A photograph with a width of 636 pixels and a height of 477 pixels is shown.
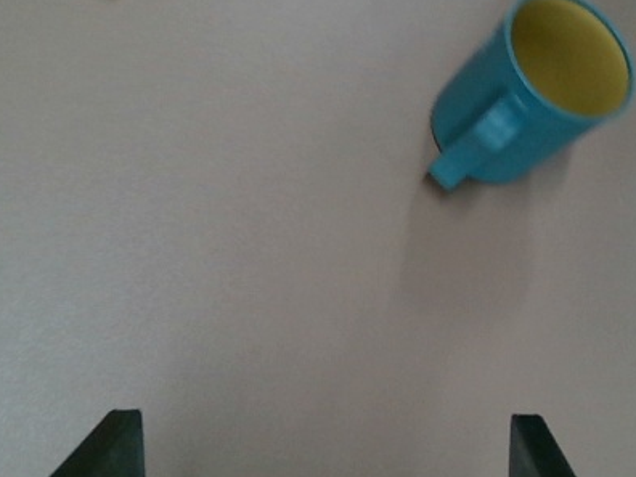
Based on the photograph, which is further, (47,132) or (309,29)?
(309,29)

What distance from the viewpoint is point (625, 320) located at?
384 millimetres

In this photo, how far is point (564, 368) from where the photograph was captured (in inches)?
14.18

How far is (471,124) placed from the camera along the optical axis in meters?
0.335

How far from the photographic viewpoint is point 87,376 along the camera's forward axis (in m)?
0.290

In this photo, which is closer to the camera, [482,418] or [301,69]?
[482,418]

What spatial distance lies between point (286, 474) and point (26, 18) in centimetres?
26.7

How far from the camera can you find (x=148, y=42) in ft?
1.139

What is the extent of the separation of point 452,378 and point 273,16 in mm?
237

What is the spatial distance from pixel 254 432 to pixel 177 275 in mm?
84

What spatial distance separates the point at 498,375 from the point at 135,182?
0.221 metres

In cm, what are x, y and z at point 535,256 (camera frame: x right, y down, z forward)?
(13.5, 1.1, 37.9)

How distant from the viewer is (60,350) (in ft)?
0.953

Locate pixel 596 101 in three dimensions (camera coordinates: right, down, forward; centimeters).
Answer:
(15.6, -7.6, 33.1)

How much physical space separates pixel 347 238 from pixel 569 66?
163 millimetres

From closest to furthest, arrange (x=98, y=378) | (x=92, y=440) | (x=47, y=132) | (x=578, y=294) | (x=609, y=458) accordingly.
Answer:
(x=92, y=440)
(x=98, y=378)
(x=47, y=132)
(x=609, y=458)
(x=578, y=294)

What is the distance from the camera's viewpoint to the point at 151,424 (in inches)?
11.48

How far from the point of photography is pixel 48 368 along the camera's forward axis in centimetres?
28.7

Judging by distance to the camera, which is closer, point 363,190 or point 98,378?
point 98,378

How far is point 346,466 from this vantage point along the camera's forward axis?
0.310 m

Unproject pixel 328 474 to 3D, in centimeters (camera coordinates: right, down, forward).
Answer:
(0.6, 11.2, 30.6)

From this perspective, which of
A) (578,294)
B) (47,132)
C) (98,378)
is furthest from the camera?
(578,294)

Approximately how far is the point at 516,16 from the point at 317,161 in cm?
13.5
